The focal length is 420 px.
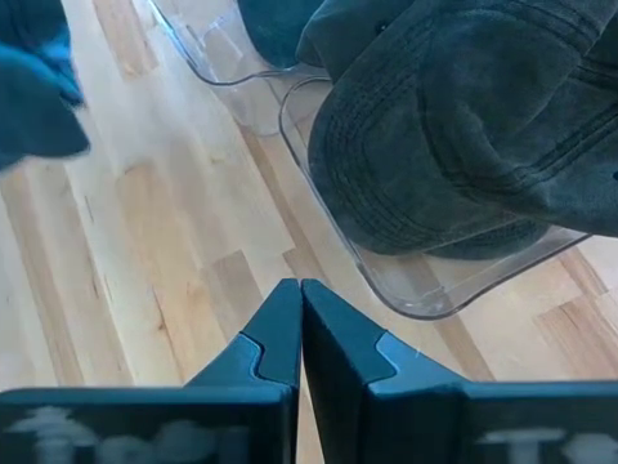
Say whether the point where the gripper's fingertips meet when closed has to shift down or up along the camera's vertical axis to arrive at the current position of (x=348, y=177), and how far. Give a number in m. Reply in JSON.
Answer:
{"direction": "up", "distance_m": 0.052}

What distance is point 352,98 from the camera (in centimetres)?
24.6

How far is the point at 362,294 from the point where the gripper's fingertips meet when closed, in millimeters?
239

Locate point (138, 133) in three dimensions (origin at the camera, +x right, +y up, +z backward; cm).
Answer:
(-17.1, 9.9, -40.5)

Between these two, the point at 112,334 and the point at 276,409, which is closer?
the point at 276,409

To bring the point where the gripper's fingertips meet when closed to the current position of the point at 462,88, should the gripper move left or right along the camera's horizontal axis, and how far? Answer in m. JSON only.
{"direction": "right", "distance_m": 0.073}

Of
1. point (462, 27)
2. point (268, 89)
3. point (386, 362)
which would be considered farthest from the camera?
point (268, 89)

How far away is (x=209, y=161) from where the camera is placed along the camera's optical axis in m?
0.39

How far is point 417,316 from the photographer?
333mm

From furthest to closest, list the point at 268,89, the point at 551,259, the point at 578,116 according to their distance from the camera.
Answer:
the point at 268,89, the point at 551,259, the point at 578,116

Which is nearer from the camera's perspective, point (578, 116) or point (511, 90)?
point (511, 90)

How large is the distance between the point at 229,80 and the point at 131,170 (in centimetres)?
13.0

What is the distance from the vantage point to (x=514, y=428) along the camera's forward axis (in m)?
0.04

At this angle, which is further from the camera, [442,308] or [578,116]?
[442,308]

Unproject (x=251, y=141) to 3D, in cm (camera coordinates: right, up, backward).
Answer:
(-5.4, 8.4, -38.7)

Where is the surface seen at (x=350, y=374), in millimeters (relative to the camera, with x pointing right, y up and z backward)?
(7, -23, -68)

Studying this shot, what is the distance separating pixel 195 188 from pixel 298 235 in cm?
10.8

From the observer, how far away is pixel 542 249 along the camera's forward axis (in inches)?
13.07

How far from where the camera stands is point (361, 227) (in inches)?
10.68

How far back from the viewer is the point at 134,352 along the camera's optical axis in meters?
0.35

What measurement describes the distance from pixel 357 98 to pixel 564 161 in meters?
0.12

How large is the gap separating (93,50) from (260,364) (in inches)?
19.33

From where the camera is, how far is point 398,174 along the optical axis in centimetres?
24.5

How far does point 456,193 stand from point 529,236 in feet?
0.36

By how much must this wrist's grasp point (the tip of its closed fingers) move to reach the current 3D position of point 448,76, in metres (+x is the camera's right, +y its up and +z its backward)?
(0.067, 0.094, -0.100)

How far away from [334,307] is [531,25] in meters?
0.18

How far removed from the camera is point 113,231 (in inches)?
15.08
